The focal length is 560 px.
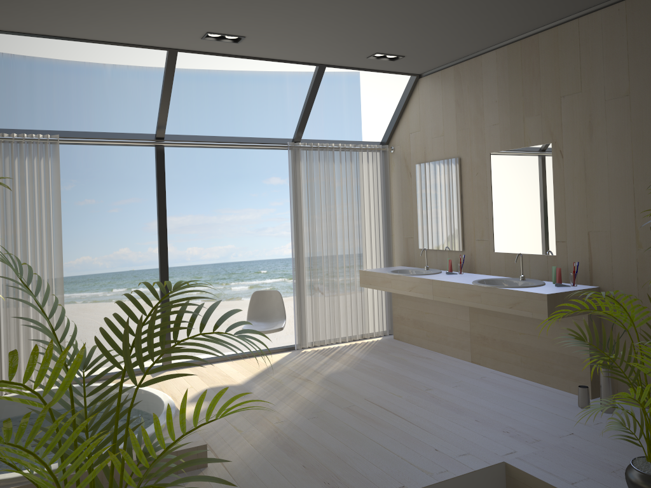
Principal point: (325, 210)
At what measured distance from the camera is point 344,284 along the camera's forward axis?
231 inches

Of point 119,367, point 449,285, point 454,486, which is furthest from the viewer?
point 449,285

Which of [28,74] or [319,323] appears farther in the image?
[28,74]

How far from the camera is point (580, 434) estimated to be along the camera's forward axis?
334cm

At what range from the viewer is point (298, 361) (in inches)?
207

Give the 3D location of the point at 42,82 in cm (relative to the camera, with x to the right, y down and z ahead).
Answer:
(-699, -317, 1392)

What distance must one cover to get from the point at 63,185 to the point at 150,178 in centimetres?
212

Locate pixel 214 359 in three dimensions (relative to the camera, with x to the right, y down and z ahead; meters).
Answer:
(-1.05, 1.41, 5.32)

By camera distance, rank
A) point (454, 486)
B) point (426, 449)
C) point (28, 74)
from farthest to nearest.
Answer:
1. point (28, 74)
2. point (426, 449)
3. point (454, 486)

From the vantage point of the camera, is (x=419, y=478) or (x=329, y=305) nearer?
(x=419, y=478)

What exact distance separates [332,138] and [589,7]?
12442 millimetres

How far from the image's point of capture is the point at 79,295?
14218 mm

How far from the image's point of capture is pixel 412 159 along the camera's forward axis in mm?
5889

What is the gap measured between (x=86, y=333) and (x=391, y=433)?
12.7 metres

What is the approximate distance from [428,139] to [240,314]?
1121cm

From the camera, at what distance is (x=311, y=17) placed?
3.97 metres

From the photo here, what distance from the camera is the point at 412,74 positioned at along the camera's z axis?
5.68 metres

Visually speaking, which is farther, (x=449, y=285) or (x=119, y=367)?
(x=449, y=285)

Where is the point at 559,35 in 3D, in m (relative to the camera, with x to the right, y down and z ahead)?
(1.76, -1.31, 4.23)

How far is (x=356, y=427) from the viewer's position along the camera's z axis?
11.7ft

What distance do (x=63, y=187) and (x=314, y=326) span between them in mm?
10690

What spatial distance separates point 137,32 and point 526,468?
12.5 ft

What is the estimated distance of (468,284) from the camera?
442 cm
